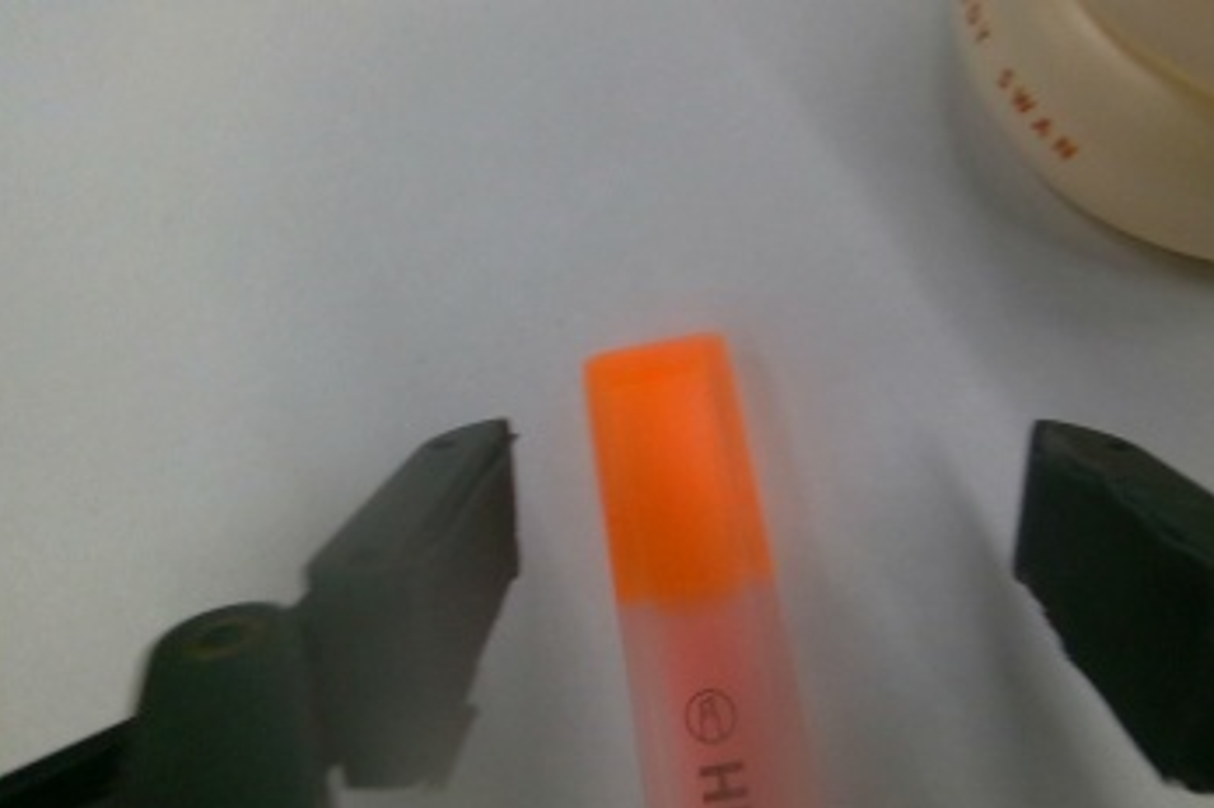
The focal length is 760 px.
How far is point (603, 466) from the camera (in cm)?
11.9
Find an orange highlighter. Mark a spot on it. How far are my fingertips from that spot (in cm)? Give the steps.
Where the fingertips would meet: pixel (758, 462), depth ~ 11.2 cm
Orange highlighter: pixel (718, 708), depth ~ 10.6 cm
Ahead = object depth - fingertip depth = 10.6 - 11.2 = -0.6 cm
Right of the fingertips ~ -0.6 cm
Down from the fingertips ~ 3.4 cm
Straight-line distance = sqrt(ahead**2 + right**2 + down**2) = sqrt((-0.6)**2 + (-0.6)**2 + 3.4**2) = 3.5 cm
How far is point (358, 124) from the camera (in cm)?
15.3
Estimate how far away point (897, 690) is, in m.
0.117
